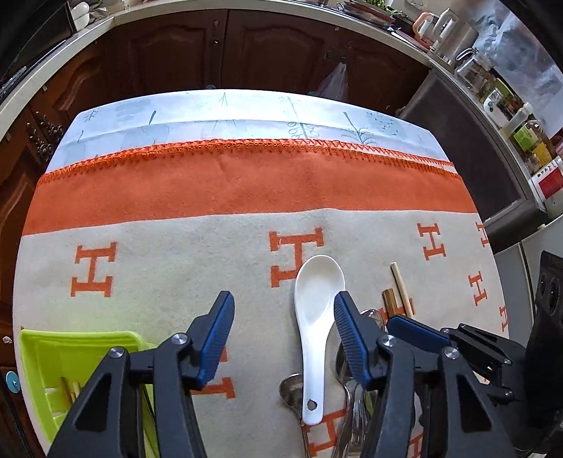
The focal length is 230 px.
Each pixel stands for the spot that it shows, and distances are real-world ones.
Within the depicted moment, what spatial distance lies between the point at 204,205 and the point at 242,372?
13.3 centimetres

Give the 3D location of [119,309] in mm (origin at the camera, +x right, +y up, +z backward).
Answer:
(-121, -58, -127)

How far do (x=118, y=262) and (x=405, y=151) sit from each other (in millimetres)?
384

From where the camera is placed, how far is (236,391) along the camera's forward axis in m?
0.123

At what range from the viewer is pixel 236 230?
0.176 m

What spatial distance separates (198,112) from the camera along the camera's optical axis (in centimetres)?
23.4

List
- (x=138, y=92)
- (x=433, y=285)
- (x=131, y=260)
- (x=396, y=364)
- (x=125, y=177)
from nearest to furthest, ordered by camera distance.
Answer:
(x=396, y=364) < (x=131, y=260) < (x=125, y=177) < (x=433, y=285) < (x=138, y=92)

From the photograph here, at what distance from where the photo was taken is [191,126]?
22.1cm

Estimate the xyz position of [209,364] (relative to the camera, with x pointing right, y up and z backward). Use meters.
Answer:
(-0.027, -0.050, -0.070)

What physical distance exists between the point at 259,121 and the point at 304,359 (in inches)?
9.69

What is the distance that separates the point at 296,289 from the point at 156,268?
0.347 feet

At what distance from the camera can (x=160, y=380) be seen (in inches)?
2.00

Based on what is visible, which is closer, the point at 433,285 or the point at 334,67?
the point at 433,285

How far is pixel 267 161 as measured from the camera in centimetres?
21.3

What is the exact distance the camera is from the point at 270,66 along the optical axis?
58.9 centimetres

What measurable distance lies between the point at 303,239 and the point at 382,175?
14.0 centimetres

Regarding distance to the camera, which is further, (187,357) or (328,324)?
(328,324)

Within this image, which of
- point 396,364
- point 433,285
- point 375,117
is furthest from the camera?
point 375,117

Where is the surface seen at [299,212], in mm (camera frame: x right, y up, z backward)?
(16, 15, -196)

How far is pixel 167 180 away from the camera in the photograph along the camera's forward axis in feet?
0.595

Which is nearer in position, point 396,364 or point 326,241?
point 396,364

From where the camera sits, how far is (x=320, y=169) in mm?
223

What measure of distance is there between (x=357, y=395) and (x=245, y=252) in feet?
0.486
